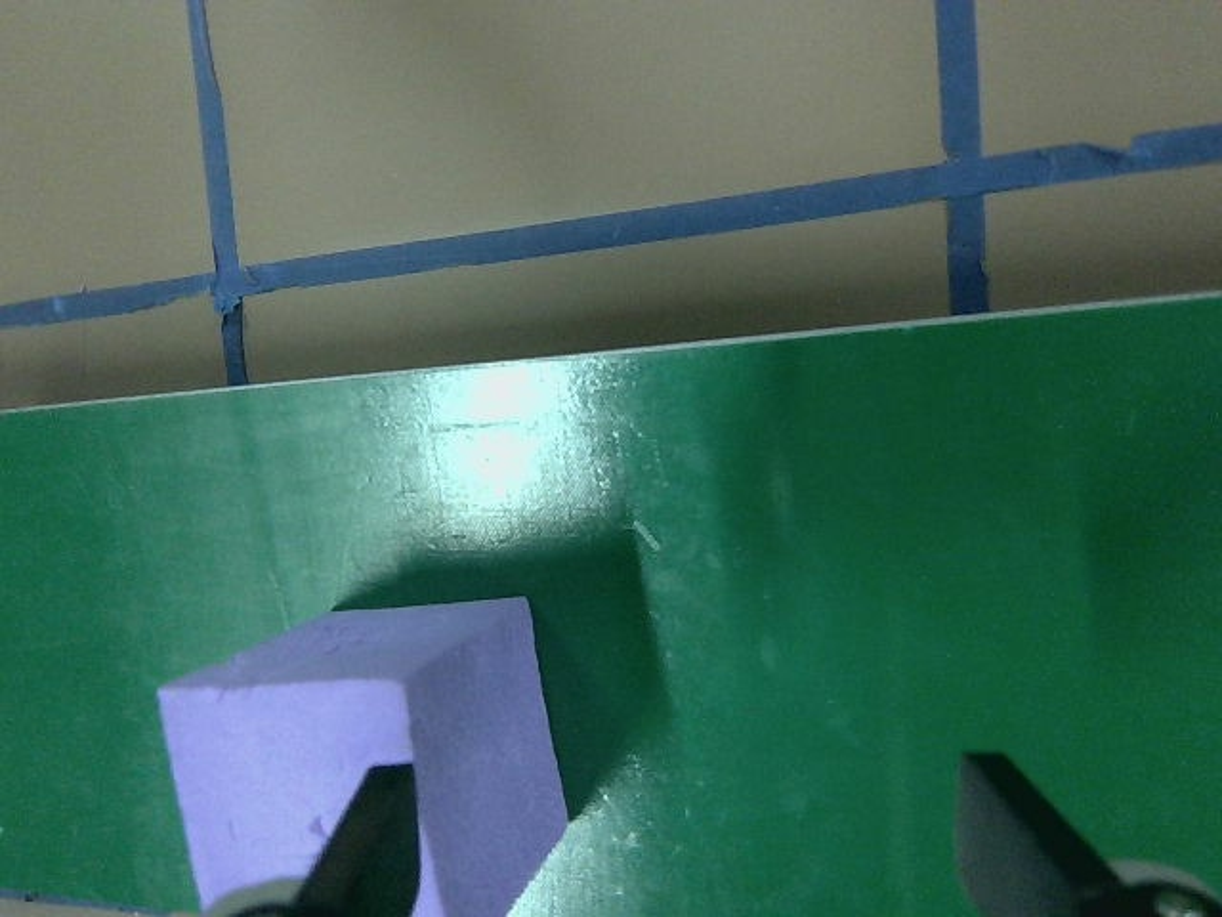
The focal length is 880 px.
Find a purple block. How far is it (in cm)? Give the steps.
Pixel: (277, 730)
Edges: (180, 807), (550, 739)
Size in the image = √((550 - 180)² + (807 - 739)²) = 376 px
Actual size ≈ 8.2 cm
Depth = focal length × actual size / size in the image = 880 × 8.2 / 376 = 19.2 cm
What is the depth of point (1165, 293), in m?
0.23
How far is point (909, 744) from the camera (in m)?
0.20
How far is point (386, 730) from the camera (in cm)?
17.1
